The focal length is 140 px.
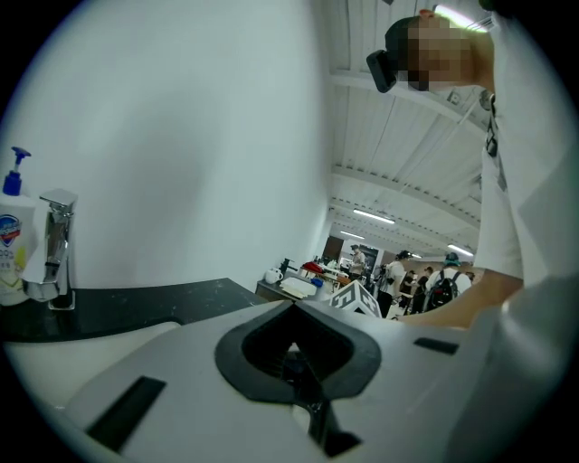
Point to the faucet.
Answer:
(55, 244)

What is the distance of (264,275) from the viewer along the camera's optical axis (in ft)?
3.182

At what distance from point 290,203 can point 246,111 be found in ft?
2.230

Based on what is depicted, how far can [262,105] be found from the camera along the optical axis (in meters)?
0.408

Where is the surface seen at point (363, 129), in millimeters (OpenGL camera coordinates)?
(1034, 1444, -1530)

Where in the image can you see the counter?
[137,304]

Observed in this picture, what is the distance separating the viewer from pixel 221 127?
1.015 feet

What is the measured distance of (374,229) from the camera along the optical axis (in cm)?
380.9

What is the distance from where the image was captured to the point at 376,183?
238.6cm

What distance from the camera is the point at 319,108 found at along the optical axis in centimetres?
92.6

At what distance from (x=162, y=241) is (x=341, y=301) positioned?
0.413m

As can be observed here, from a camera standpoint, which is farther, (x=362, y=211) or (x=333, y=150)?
(x=362, y=211)

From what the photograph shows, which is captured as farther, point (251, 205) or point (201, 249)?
point (251, 205)

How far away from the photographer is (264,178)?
1.955 feet

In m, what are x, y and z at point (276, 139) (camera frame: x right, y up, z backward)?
(-0.064, 0.431, -0.567)

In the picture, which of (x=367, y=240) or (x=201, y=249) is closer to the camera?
(x=201, y=249)

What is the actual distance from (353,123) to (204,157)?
2070 millimetres

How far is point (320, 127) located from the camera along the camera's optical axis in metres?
1.083

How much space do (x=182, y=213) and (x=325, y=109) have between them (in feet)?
4.916
